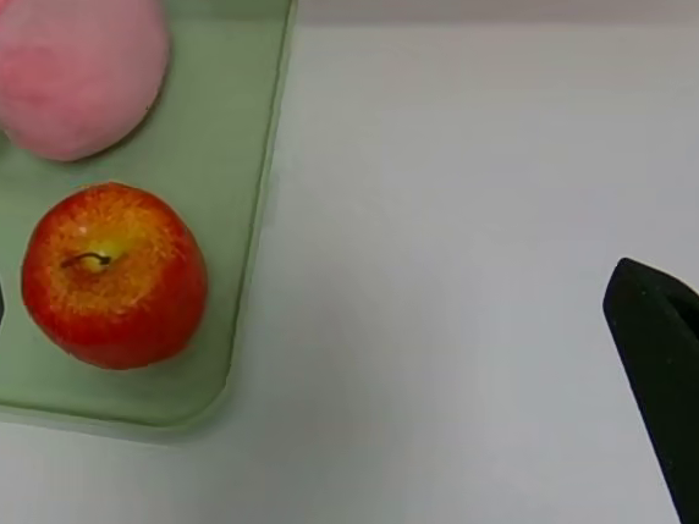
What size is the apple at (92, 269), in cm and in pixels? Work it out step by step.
Physical size ≈ 7.9 cm
Endpoints: (27, 247), (205, 307)
Size in pixels = √((205 − 27)² + (307 − 247)²) = 188 px
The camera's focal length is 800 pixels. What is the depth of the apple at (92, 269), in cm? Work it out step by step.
Distance from the camera = focal length × physical size / size in pixels = 800 × 7.9 / 188 = 33.6 cm
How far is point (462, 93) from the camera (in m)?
0.398
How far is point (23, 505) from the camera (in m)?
0.368
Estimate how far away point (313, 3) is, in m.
0.433
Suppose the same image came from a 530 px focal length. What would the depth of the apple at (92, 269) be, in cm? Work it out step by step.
Distance from the camera = focal length × physical size / size in pixels = 530 × 7.9 / 188 = 22.3 cm
